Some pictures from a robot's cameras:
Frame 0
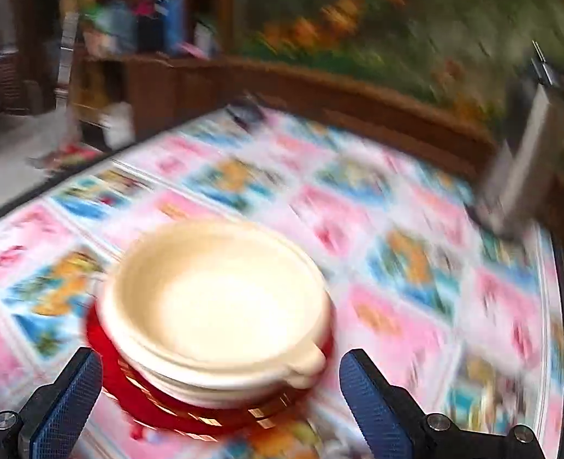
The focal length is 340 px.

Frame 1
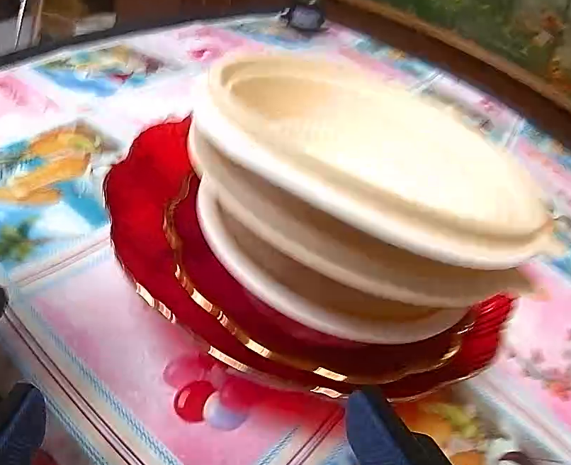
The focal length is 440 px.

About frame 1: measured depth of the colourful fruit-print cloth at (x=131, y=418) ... 14.6 centimeters
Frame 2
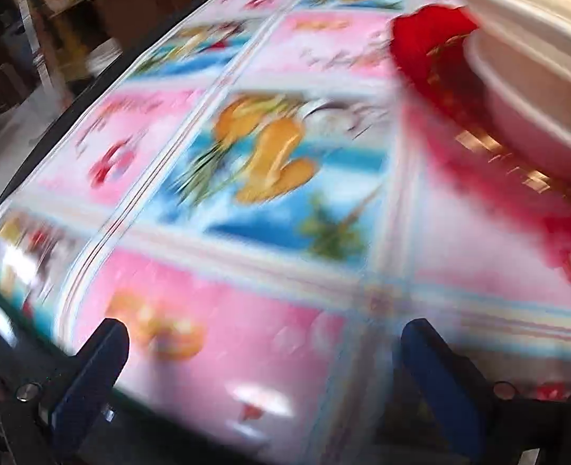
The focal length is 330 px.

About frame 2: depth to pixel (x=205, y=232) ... 15.9 centimeters
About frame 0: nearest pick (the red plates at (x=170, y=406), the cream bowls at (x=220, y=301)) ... The red plates
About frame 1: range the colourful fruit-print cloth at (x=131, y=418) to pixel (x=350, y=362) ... 8.5 centimeters
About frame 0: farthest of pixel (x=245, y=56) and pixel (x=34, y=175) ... Pixel (x=34, y=175)
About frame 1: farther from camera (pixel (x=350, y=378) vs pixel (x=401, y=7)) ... Pixel (x=401, y=7)
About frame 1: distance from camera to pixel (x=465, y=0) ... 116.5 centimeters
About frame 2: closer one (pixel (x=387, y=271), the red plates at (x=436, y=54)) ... Pixel (x=387, y=271)
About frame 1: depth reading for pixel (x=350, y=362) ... 15.4 centimeters
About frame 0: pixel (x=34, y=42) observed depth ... 247.7 centimeters
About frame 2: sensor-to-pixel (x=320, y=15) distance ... 28.8 centimeters
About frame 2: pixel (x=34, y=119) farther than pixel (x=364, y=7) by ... 172.7 centimeters
